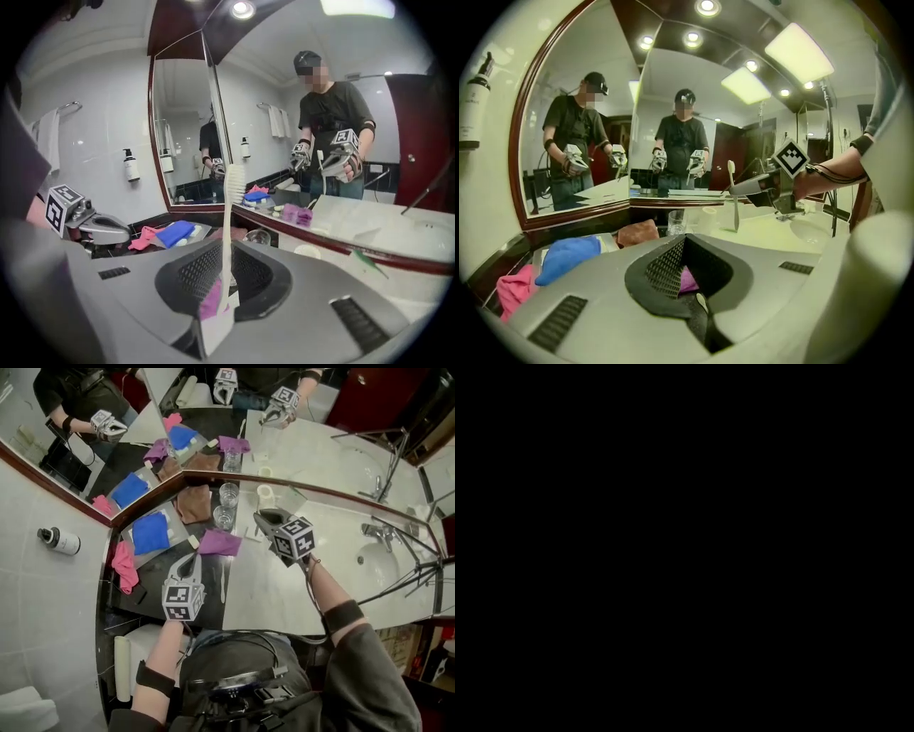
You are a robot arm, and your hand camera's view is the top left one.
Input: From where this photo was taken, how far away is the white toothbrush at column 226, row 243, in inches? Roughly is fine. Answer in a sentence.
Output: The camera sees the white toothbrush at column 226, row 243 at a depth of 4 inches.
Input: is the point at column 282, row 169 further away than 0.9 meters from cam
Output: Yes.
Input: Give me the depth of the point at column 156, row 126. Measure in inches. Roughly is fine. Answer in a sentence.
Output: The camera sees the point at column 156, row 126 at a depth of 19 inches.
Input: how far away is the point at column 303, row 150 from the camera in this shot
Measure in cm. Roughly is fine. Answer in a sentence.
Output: From where the picture was taken, the point at column 303, row 150 is about 56 centimeters away.
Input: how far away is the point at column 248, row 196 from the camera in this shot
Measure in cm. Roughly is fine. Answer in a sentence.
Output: From where the picture was taken, the point at column 248, row 196 is about 69 centimeters away.
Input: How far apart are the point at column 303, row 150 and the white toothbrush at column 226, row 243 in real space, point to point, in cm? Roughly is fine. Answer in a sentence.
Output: The real-world distance between the point at column 303, row 150 and the white toothbrush at column 226, row 243 is approximately 71 centimeters.
